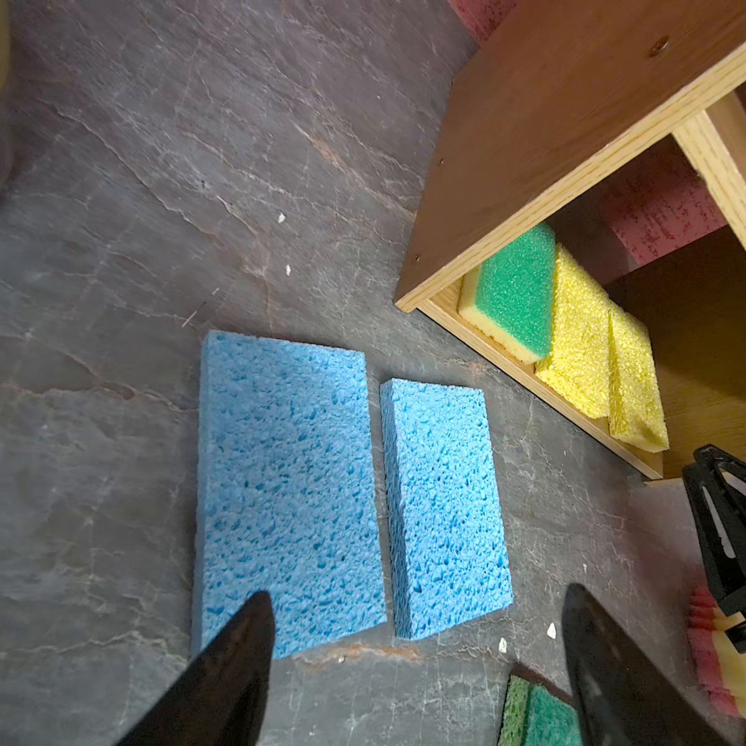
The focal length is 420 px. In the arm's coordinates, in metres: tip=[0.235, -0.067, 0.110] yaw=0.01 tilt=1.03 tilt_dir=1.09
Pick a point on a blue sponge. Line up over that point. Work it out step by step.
Blue sponge: at (288, 524)
Where the gripper would land: (249, 590)
Offset right in the picture: about 0.007 m
Offset up in the picture: about 0.024 m
Picture right, in the arm's axes = (cos(yaw), sin(yaw)) = (cos(0.01), sin(0.01)) = (1.000, 0.010)
Picture up, in the arm's axes = (-sin(yaw), cos(yaw)) = (-0.010, 1.000)
Move = offset right * picture right + offset up * picture up = 0.007 * (1.000, 0.010) + 0.024 * (-0.010, 1.000) = (0.007, 0.024) m
New position = tip + move = (0.235, -0.067) + (0.007, 0.024) = (0.242, -0.043) m
Distance to move = sqrt(0.007^2 + 0.024^2) = 0.025 m
Lined up before the move (within 0.02 m)? 0.025 >= 0.02, so no
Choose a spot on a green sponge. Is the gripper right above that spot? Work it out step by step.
Green sponge: at (508, 286)
Where the gripper would land: (249, 590)
Offset right in the picture: about 0.134 m
Offset up in the picture: about 0.169 m
Picture right, in the arm's axes = (cos(yaw), sin(yaw)) = (cos(0.01), sin(0.01)) = (1.000, 0.010)
Picture up, in the arm's axes = (-sin(yaw), cos(yaw)) = (-0.010, 1.000)
Move = offset right * picture right + offset up * picture up = 0.134 * (1.000, 0.010) + 0.169 * (-0.010, 1.000) = (0.132, 0.170) m
New position = tip + move = (0.235, -0.067) + (0.132, 0.170) = (0.367, 0.103) m
Distance to move = sqrt(0.132^2 + 0.170^2) = 0.215 m
Lined up (within 0.02 m)? 0.215 >= 0.02, so no
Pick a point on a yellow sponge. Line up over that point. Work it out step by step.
Yellow sponge: at (574, 368)
Where the gripper would land: (249, 590)
Offset right in the picture: about 0.209 m
Offset up in the picture: about 0.133 m
Picture right, in the arm's axes = (cos(yaw), sin(yaw)) = (cos(0.01), sin(0.01)) = (1.000, 0.010)
Picture up, in the arm's axes = (-sin(yaw), cos(yaw)) = (-0.010, 1.000)
Move = offset right * picture right + offset up * picture up = 0.209 * (1.000, 0.010) + 0.133 * (-0.010, 1.000) = (0.208, 0.135) m
New position = tip + move = (0.235, -0.067) + (0.208, 0.135) = (0.443, 0.068) m
Distance to move = sqrt(0.208^2 + 0.135^2) = 0.248 m
Lined up before the move (within 0.02 m)? 0.248 >= 0.02, so no
